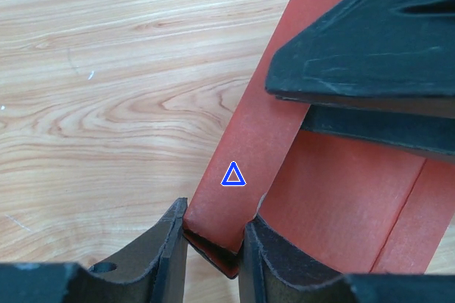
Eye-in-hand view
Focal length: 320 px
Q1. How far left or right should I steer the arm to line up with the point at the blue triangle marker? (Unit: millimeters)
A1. right by 8 millimetres

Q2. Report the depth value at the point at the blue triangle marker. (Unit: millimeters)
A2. 118 millimetres

